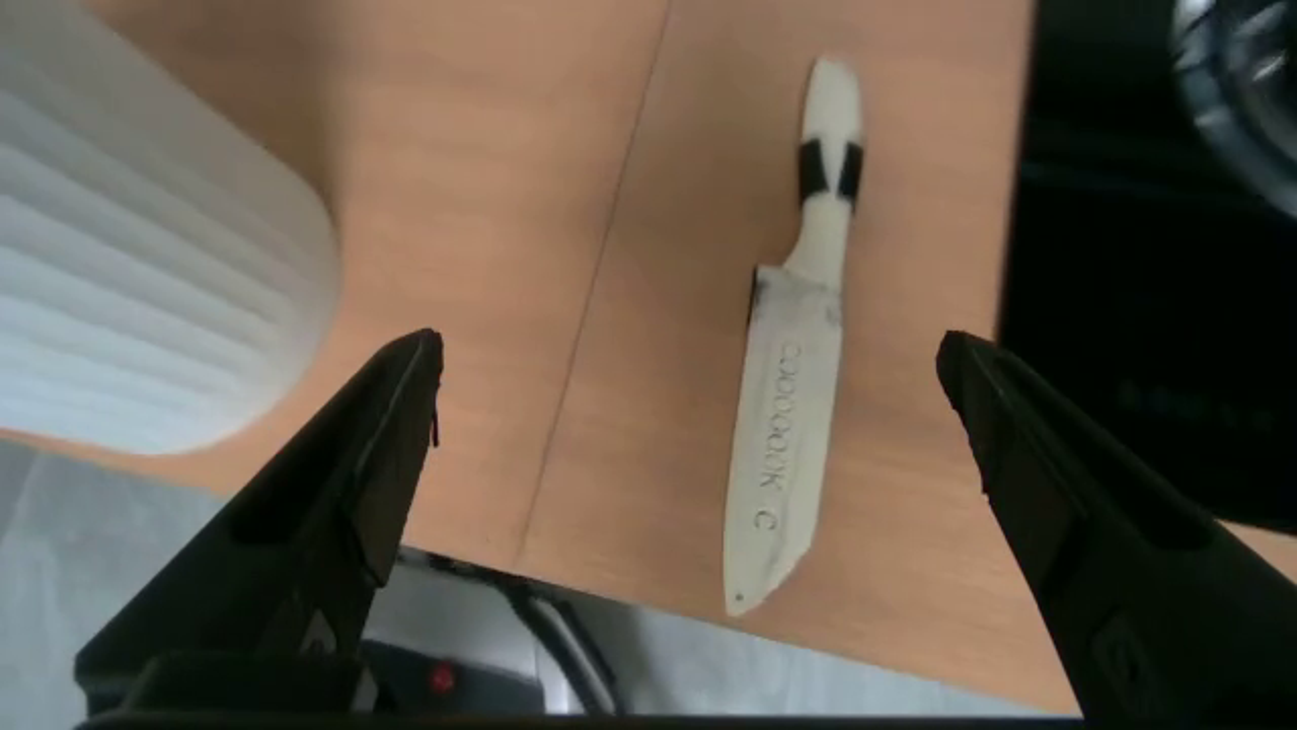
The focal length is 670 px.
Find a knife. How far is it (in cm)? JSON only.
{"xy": [797, 406], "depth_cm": 32.3}
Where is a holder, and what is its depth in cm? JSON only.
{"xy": [142, 284], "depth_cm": 23.6}
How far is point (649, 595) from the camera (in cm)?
32.1
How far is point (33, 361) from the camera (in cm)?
21.9
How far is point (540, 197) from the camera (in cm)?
37.3
